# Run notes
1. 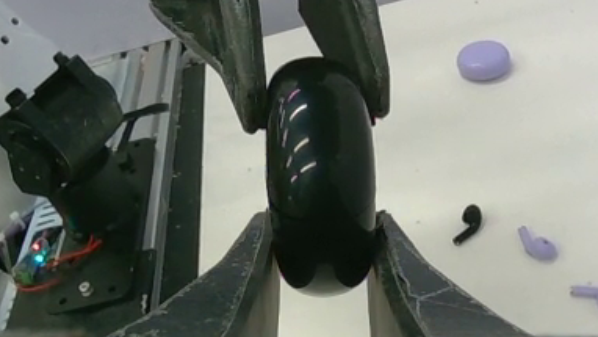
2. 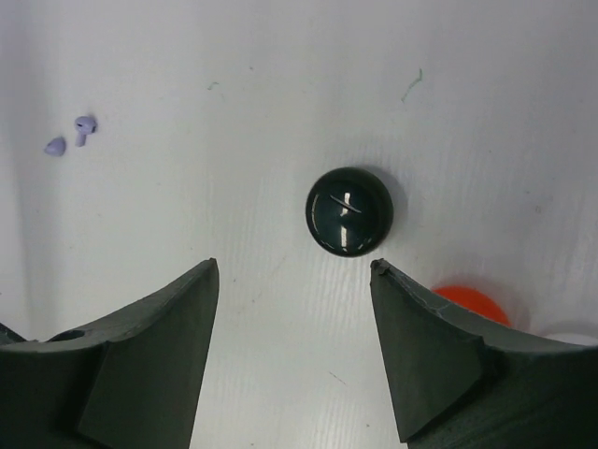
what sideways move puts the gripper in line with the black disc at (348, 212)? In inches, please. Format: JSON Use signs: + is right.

{"right_in": 1.1}

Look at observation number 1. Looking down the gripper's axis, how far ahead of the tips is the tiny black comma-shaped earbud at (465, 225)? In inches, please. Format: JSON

{"result_in": 6.5}

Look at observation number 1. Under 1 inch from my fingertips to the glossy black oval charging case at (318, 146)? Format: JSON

{"result": false}

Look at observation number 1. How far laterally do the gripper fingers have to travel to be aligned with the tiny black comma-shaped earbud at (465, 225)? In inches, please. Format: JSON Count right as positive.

{"right_in": 3.9}

